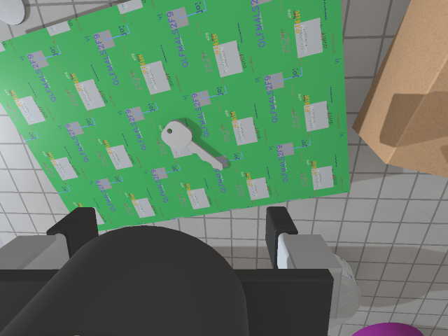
- gripper line to the book at column 197, row 77, vertical (wrist cam): Up by 8 centimetres
- the coin at column 12, row 11 left/right of gripper: Left
- the key at column 185, row 141 from gripper fingertips: 8 centimetres
